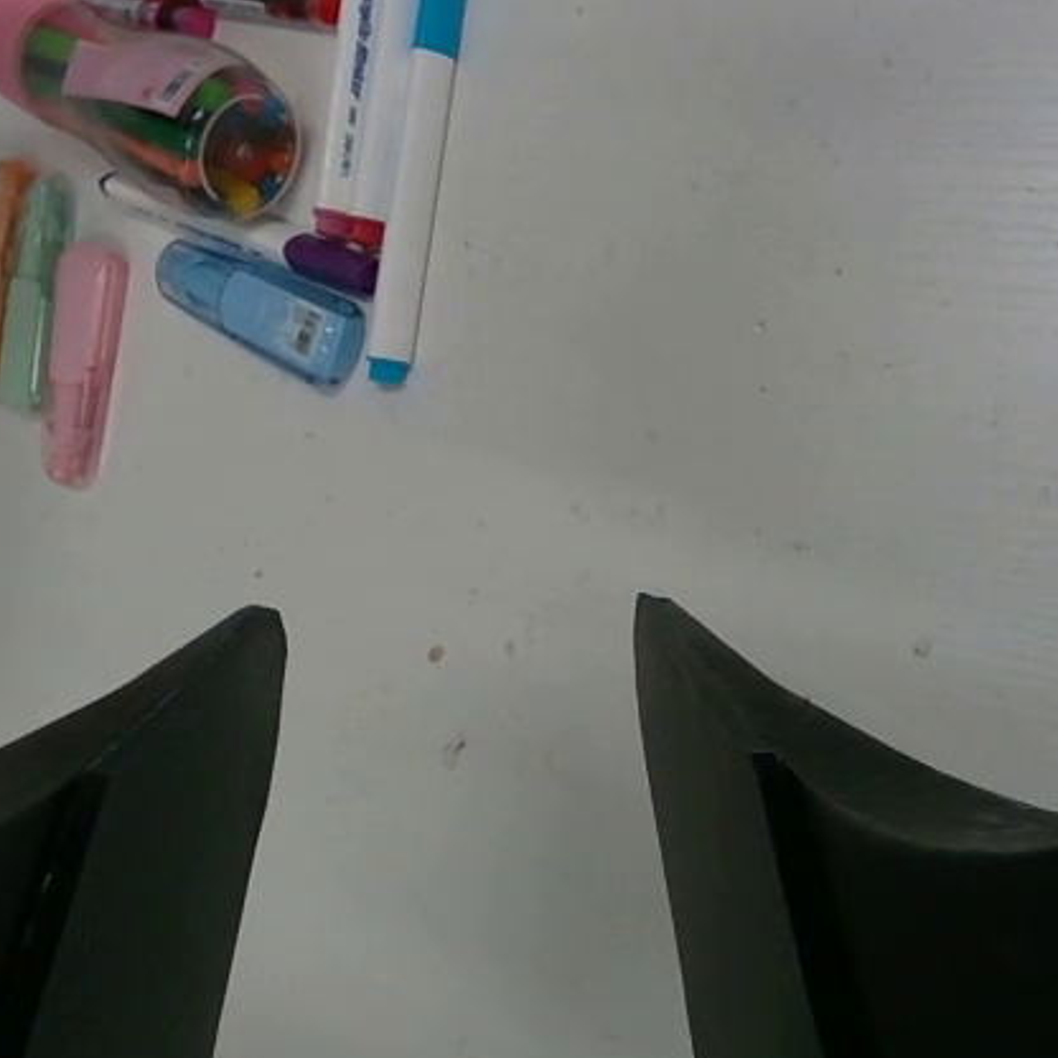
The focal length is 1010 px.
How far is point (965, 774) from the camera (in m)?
0.217
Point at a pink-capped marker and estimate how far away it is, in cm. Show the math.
Location: (90, 301)
Edge pixels: (64, 484), (96, 244)
Size in the image = sqrt((96 - 64)**2 + (484 - 244)**2) = 242 px
Real size ~ 8.4 cm
Distance from the camera = focal length * real size / size in the image = 1010 * 8.4 / 242 = 35.1 cm
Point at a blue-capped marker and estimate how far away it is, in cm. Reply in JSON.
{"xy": [441, 26], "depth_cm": 27.5}
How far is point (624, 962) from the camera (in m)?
0.259
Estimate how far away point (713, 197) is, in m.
0.244
